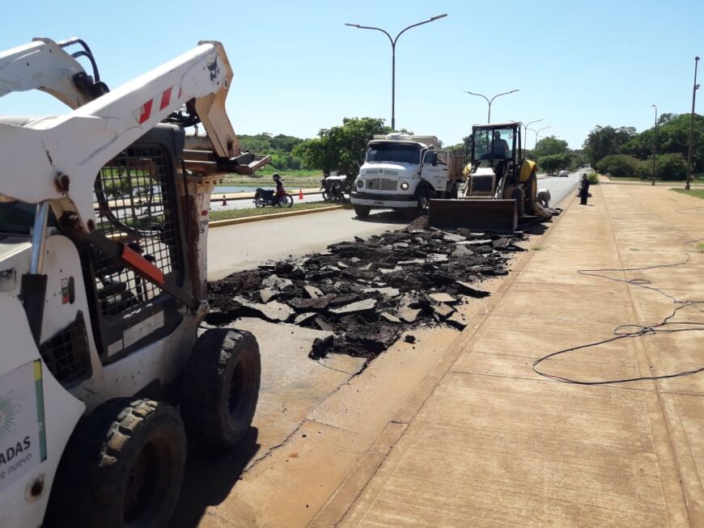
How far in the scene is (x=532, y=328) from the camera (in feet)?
24.3

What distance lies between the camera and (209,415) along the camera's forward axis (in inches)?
156

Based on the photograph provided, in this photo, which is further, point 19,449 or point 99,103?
point 99,103

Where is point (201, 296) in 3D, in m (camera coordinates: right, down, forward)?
(-1.16, 0.25, 4.63)

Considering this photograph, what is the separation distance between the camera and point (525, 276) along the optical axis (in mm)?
10812

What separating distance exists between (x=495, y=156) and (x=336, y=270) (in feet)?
37.9

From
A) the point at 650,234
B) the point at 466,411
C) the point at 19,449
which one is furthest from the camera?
the point at 650,234

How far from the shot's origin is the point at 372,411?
5172 millimetres

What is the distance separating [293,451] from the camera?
443 cm

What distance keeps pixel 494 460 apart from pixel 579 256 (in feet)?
31.7

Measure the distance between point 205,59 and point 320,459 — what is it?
2885 mm

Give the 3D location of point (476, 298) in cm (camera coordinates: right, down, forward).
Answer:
(190, 53, 919)

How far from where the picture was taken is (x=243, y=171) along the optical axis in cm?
457

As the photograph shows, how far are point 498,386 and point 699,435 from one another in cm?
164

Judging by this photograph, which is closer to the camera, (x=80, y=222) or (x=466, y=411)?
(x=80, y=222)

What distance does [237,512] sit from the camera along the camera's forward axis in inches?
145

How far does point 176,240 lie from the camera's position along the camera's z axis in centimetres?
408

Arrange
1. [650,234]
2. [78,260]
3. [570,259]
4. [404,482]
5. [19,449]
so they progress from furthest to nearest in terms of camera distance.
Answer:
[650,234] → [570,259] → [404,482] → [78,260] → [19,449]

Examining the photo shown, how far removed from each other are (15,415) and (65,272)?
70 centimetres

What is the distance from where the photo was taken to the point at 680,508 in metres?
3.62

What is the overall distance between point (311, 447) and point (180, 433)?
1498 mm

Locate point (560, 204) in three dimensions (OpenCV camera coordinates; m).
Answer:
(11.01, -3.12, 31.70)

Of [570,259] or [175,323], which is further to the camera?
[570,259]
